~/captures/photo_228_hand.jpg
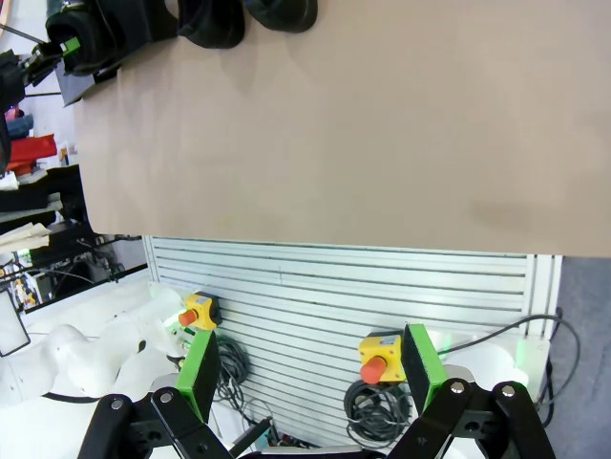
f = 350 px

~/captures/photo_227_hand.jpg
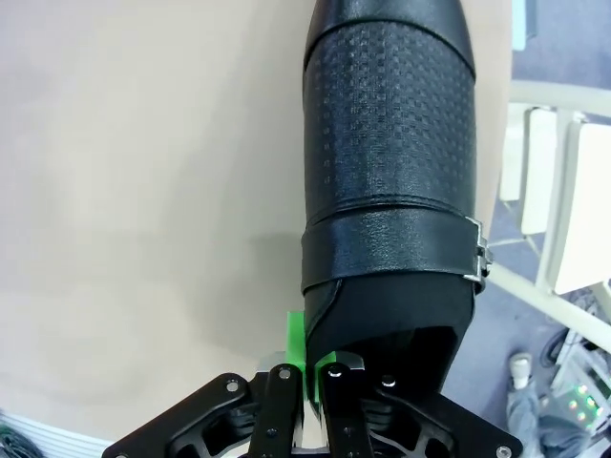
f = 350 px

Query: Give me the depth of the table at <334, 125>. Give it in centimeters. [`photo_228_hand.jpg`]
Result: Looks like 42.9 centimeters.
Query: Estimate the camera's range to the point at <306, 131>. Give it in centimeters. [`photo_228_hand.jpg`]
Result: The depth is 45.3 centimeters.
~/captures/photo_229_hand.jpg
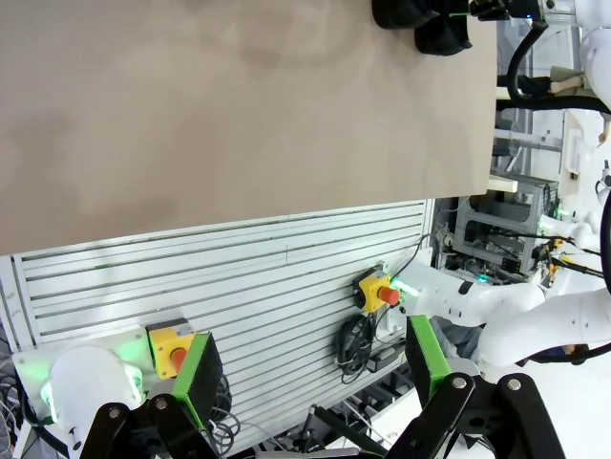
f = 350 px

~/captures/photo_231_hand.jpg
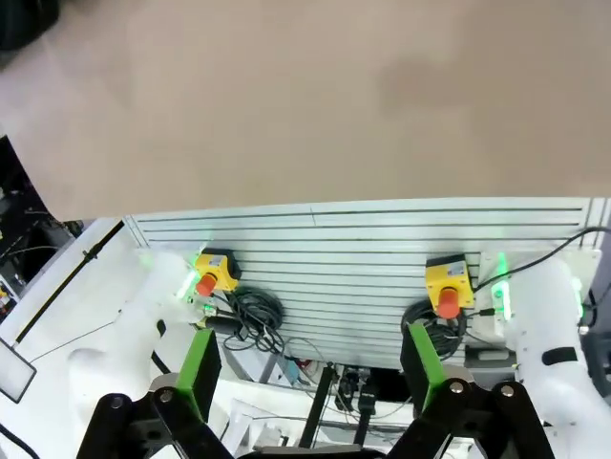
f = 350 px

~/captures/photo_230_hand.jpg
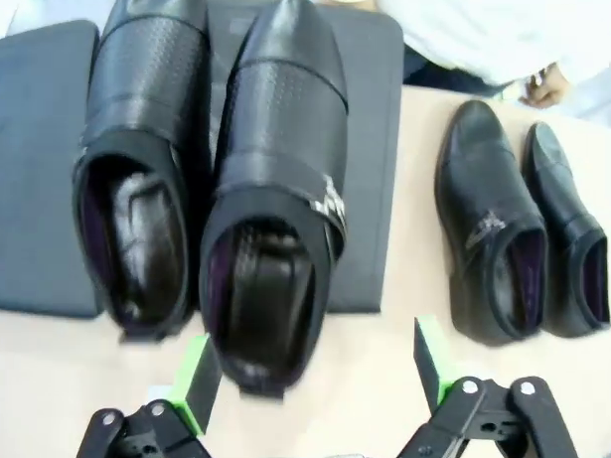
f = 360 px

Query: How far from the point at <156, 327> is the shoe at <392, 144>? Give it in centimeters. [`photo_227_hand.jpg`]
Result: roughly 19.6 centimeters
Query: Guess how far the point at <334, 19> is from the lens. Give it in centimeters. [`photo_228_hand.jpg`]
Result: Maybe 38.6 centimeters.
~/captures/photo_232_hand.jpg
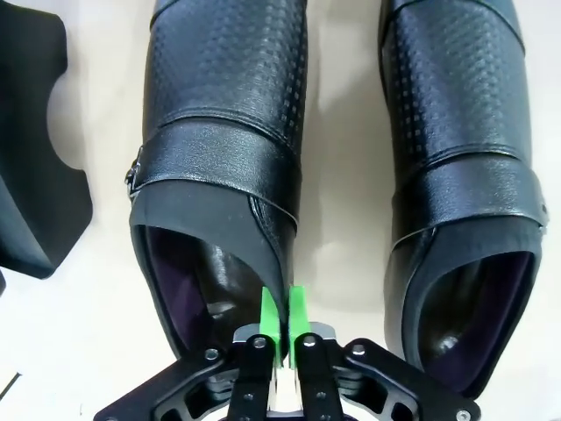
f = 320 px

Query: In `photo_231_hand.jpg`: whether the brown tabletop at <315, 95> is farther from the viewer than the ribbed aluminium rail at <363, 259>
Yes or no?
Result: no
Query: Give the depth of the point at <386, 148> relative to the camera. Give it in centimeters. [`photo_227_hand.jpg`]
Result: The depth is 12.1 centimeters.
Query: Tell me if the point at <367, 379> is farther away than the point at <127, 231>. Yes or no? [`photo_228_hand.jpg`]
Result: no
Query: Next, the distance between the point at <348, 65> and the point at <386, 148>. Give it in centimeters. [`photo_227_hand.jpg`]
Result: About 3.7 centimeters apart.
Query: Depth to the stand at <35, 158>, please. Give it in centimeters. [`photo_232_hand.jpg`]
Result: Roughly 16.2 centimeters.
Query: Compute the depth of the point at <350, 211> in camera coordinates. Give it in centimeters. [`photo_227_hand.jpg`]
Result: Roughly 11.7 centimeters.
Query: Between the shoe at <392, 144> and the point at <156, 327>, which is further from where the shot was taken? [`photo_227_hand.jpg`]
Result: Looks like the point at <156, 327>.
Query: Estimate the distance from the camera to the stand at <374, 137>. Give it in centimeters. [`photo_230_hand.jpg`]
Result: About 26.6 centimeters from the camera.
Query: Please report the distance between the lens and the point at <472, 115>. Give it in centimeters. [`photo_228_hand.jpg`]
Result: It's about 33.5 centimeters away.
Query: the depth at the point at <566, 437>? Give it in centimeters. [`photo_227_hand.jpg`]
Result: It's roughly 133.7 centimeters from the lens.
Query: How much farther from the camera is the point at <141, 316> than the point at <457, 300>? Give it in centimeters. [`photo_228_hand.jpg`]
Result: The point at <141, 316> is farther by 30.5 centimeters.
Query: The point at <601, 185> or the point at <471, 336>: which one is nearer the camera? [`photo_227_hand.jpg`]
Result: Closer: the point at <601, 185>
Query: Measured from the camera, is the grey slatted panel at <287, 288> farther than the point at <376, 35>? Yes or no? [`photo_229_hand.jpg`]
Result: yes
